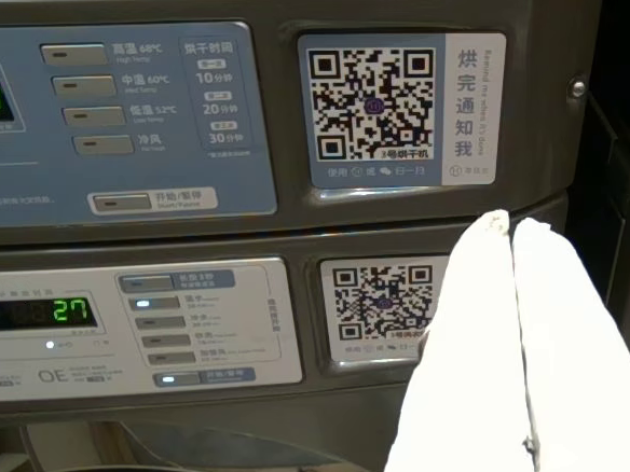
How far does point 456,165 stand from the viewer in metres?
0.382

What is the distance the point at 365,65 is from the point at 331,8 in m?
0.032

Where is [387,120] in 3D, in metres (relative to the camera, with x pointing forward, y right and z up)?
(0.368, 0.039, 0.060)

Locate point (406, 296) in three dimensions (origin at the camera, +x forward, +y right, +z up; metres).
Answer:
(0.440, 0.058, -0.037)

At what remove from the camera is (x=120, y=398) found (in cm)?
49.0

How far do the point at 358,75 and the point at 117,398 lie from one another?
0.901 feet

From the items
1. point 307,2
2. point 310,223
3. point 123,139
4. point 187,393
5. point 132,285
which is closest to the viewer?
point 307,2

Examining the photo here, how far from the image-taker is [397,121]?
1.210 ft

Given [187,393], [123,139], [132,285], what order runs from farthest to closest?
[187,393] → [132,285] → [123,139]

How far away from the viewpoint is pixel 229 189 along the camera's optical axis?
388 mm

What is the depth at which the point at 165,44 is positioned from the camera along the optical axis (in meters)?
0.343

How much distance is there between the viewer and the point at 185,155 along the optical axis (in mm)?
376

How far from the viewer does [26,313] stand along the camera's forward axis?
452mm

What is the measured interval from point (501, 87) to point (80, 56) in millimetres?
197

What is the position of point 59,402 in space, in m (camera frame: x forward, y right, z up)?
(0.497, -0.164, -0.110)

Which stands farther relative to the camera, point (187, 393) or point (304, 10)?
point (187, 393)

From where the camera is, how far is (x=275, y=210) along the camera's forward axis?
0.395m

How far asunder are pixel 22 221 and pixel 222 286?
10.7 centimetres

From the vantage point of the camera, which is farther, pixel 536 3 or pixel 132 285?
pixel 132 285

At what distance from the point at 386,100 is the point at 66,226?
7.27 inches

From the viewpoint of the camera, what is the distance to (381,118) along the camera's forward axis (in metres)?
0.368

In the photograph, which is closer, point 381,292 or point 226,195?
point 226,195

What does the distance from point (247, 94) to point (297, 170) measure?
50 mm
